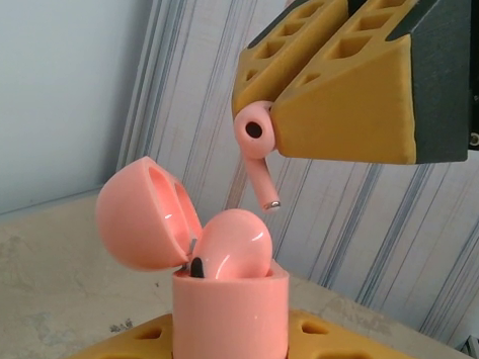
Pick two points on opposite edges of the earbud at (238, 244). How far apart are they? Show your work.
Actual size ≈ 1.4 cm
Edge pixels: (195, 244), (271, 244)
Size in pixels = 271 − 195 = 76 px
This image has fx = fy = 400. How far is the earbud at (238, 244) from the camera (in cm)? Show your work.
Depth = focal length × actual size ÷ size in pixels = 400 × 1.4 ÷ 76 = 7.4 cm
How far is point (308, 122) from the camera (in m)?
0.10
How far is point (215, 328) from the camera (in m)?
0.06
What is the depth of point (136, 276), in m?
0.55
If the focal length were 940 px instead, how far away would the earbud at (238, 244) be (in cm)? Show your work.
Depth = focal length × actual size ÷ size in pixels = 940 × 1.4 ÷ 76 = 17.3 cm
